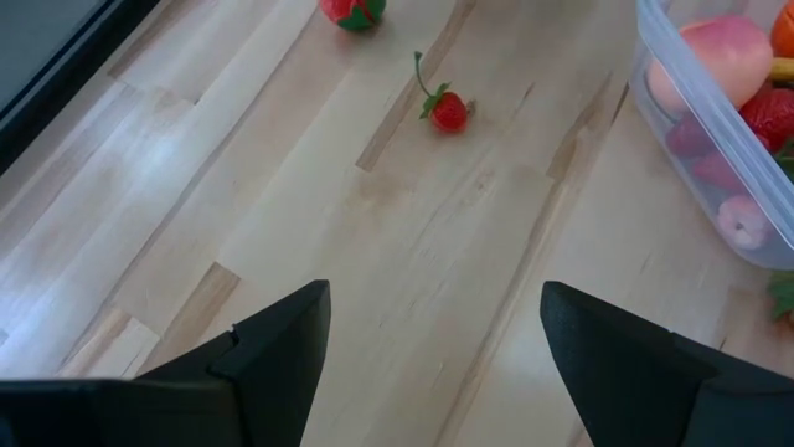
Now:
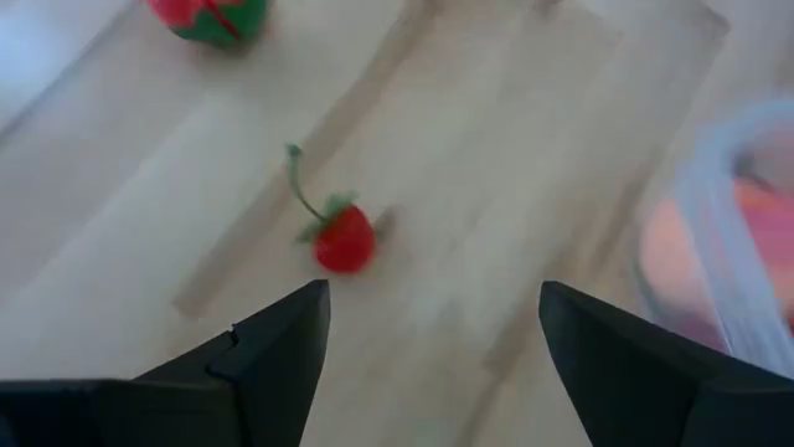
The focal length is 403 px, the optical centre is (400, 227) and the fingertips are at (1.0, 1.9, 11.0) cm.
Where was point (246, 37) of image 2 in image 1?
[377, 21]
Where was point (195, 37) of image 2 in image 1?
[347, 27]
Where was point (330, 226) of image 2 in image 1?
[440, 101]
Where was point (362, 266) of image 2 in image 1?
[461, 129]
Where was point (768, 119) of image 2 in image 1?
out of view
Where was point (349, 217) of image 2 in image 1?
[449, 98]
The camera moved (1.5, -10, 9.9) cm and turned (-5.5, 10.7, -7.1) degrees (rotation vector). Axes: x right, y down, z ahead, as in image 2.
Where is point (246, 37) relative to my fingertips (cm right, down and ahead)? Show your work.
Match in image 1: (377, 21)
Lens distortion: small
Corrected for the turn = (377, 21) rotated by (5.5, -10.7, 7.1) degrees = (327, -42)
Disparity in x = 327 − 246 = 81 px
Pixels from centre = 327 − 400 = -73 px
Depth = (focal length × move right − pixels from centre × move ahead) / disparity = (403 × 1.5 − (-73) × 9.9) / 81 = (604.5 − (-722.7)) / 81 = 1327.2 / 81 = 16.4 cm
Right of the camera = (x − centre x) × depth / focal length = (246 − 400) × 16.4 / 403 = -6.3 cm
Down from the camera = (y − centre y) × depth / focal length = (37 − 227) × 16.4 / 403 = -7.7 cm
Offset = (right, down, depth) − fingertips = (-6.3, -7.7, 16.4) − (1.0, 1.9, 11.0) = (-7.3, -9.6, 5.4) cm
Between the fingers? no
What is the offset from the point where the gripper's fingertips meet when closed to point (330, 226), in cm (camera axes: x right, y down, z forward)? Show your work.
Match in image 1: (440, 101)
Lens distortion: small
Corrected for the turn = (440, 101) rotated by (5.5, -10.7, 7.1) degrees = (383, 59)
Disparity in y = 59 − 226 = -167 px
Pixels from centre = 59 − 227 = -168 px
Depth = (focal length × move down − pixels from centre × move ahead) / disparity = (403 × (-10) − (-168) × 9.9) / (-167) = (-4030 − (-1663.2)) / (-167) = -2366.8 / (-167) = 14.2 cm
Right of the camera = (x − centre x) × depth / focal length = (330 − 400) × 14.2 / 403 = -2.5 cm
Down from the camera = (y − centre y) × depth / focal length = (226 − 227) × 14.2 / 403 = 0.0 cm
Offset = (right, down, depth) − fingertips = (-2.5, 0.0, 14.2) − (1.0, 1.9, 11.0) = (-3.5, -1.9, 3.2) cm
Between the fingers? no
